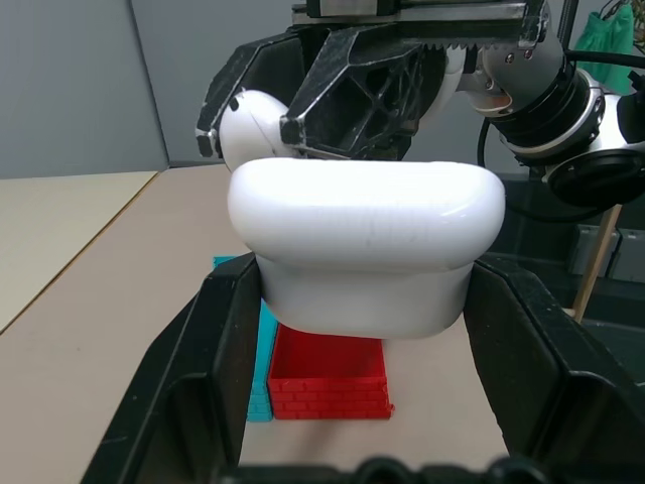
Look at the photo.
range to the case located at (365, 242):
7.3cm.
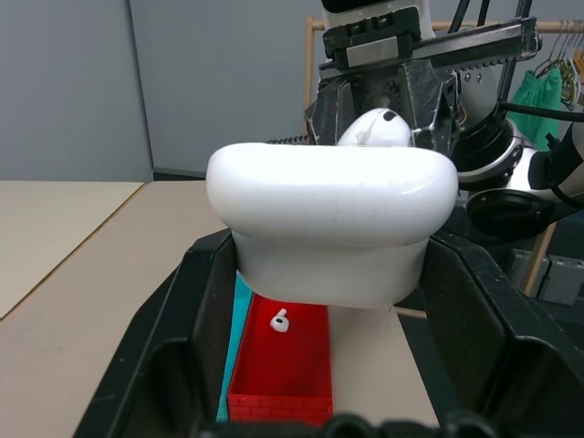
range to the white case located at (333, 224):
7.5cm.
